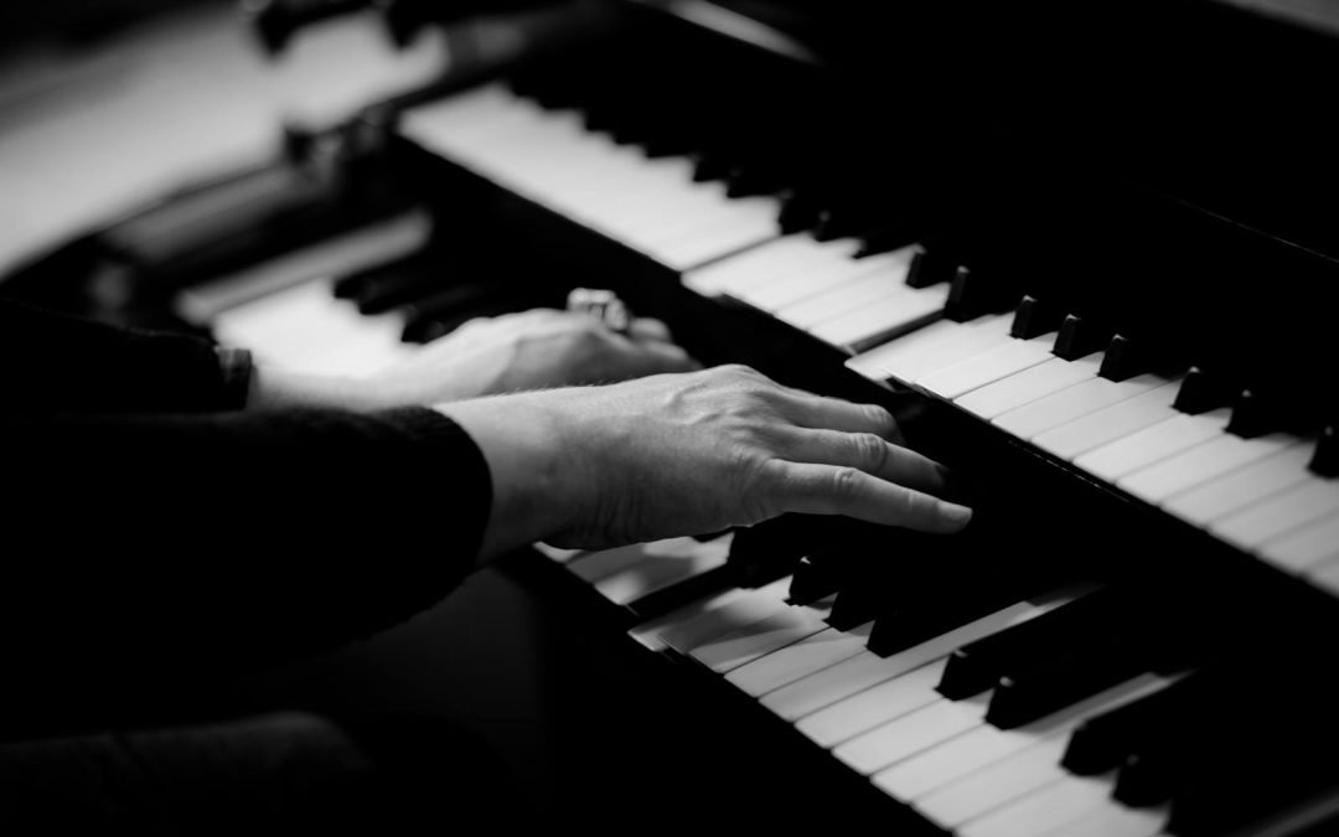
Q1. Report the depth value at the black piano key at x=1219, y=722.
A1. 79.7 centimeters

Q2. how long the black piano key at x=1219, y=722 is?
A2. 8.8 centimeters

